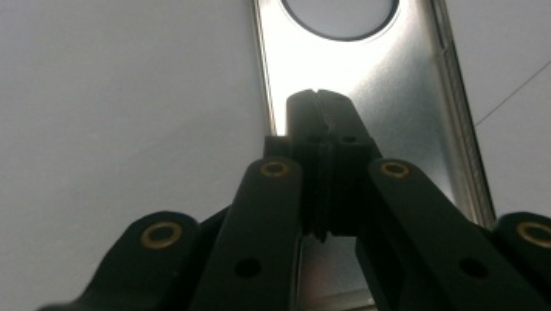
**Question:** How far does the surface at <228, 163> lie from the point of view of this shot?
**Answer:** 12.7 centimeters

**Question:** How far does the surface at <547, 132> lie from the point of view of this shot?
**Answer:** 13.9 centimeters

**Question:** How far does the surface at <438, 195> lie from the point of view of this shot?
**Answer:** 7.1 centimeters

**Question:** How far does the surface at <217, 124> lie from the point of view of this shot?
**Answer:** 12.9 centimeters

**Question:** How far does the surface at <228, 138> lie from the point of view of this shot?
**Answer:** 12.8 centimeters

**Question:** How far does the surface at <353, 274> lie from the point of view of this shot?
**Answer:** 12.2 centimeters

